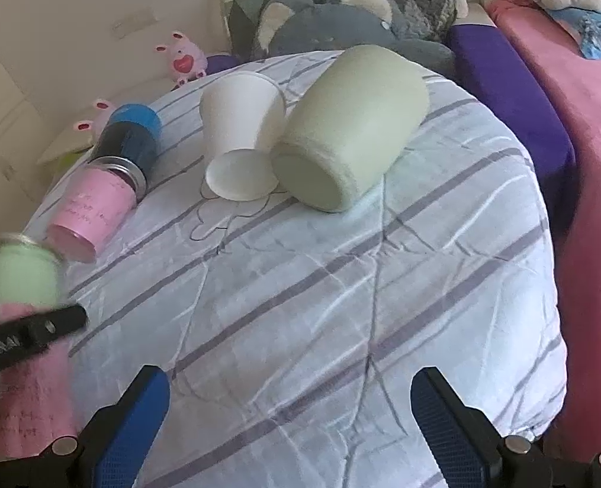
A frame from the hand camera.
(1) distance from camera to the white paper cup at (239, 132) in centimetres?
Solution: 23.7 cm.
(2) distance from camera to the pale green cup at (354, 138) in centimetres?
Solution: 20.0 cm.
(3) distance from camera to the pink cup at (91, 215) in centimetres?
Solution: 26.6 cm.
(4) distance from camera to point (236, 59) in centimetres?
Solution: 100.4 cm.
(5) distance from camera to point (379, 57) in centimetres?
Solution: 21.6 cm.
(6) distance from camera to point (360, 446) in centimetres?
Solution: 13.8 cm.
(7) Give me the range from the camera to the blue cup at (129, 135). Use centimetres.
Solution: 31.4 cm.
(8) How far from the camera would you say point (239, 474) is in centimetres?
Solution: 14.1 cm.
